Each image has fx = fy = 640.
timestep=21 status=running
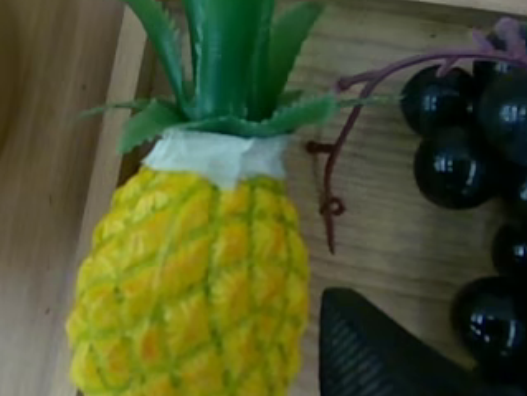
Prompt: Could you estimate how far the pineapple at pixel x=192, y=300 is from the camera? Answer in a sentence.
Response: The depth at the pineapple at pixel x=192, y=300 is 0.136 m.

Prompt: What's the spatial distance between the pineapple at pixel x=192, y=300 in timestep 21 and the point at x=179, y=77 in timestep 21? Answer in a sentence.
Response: In the real scene, the pineapple at pixel x=192, y=300 in timestep 21 and the point at x=179, y=77 in timestep 21 are separated by 0.052 m, point to point.

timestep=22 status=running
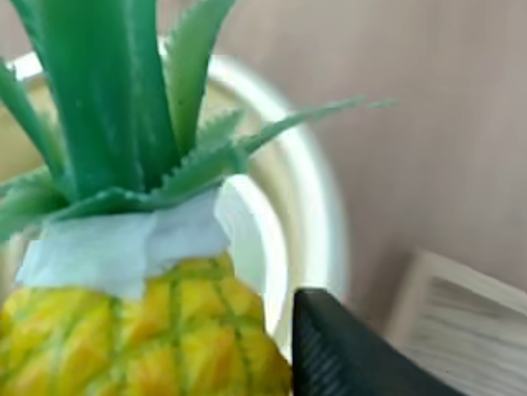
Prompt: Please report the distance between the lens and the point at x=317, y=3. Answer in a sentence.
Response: From the look of it, the point at x=317, y=3 is 0.315 m from the camera.

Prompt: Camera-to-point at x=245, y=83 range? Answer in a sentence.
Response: The depth at the point at x=245, y=83 is 0.232 m.

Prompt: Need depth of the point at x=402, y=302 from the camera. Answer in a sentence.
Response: The camera is separated from the point at x=402, y=302 by 0.281 m.

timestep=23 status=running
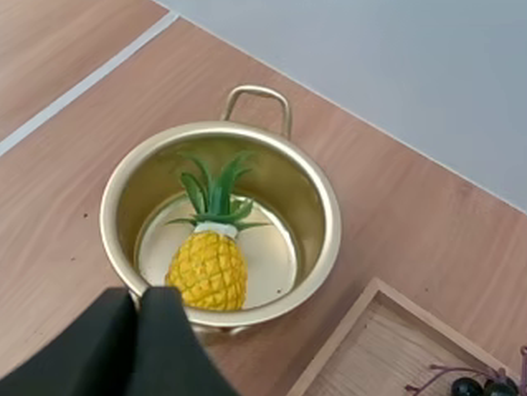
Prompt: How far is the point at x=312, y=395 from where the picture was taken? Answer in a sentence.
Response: Seen from the camera, the point at x=312, y=395 lies at a depth of 0.444 m.

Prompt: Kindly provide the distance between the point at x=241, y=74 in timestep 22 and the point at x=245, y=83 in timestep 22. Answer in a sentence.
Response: Measured point to point, the point at x=241, y=74 in timestep 22 and the point at x=245, y=83 in timestep 22 are 0.004 m apart.

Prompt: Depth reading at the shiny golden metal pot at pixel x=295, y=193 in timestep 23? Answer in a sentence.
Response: The shiny golden metal pot at pixel x=295, y=193 in timestep 23 is at a depth of 0.494 m.

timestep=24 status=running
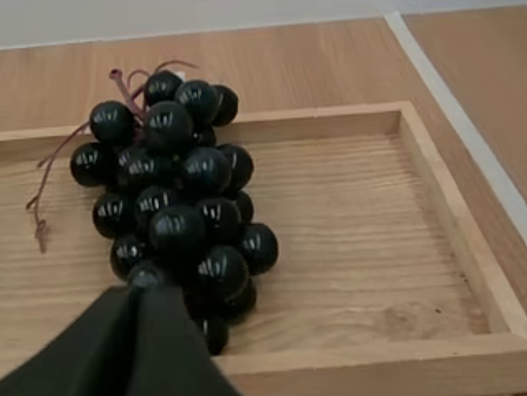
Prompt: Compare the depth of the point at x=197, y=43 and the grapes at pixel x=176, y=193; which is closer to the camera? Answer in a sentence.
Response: Comparing the point at x=197, y=43 with the grapes at pixel x=176, y=193, the nearer to the camera is the grapes at pixel x=176, y=193.

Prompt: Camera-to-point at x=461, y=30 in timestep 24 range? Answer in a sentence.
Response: The point at x=461, y=30 in timestep 24 appears at a camera distance of 0.460 m.

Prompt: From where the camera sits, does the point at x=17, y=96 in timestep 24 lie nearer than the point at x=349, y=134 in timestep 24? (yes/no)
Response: no

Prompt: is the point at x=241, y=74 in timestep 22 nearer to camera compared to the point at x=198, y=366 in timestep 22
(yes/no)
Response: no

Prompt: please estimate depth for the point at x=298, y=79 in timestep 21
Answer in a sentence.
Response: From the lens, the point at x=298, y=79 in timestep 21 is about 0.192 m away.

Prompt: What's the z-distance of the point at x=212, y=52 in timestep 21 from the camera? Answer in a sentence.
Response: The camera sees the point at x=212, y=52 in timestep 21 at a depth of 0.142 m.

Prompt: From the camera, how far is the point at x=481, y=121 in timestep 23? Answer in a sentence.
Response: The depth at the point at x=481, y=121 in timestep 23 is 0.520 m.

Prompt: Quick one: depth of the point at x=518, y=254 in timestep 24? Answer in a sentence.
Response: The point at x=518, y=254 in timestep 24 appears at a camera distance of 0.298 m.

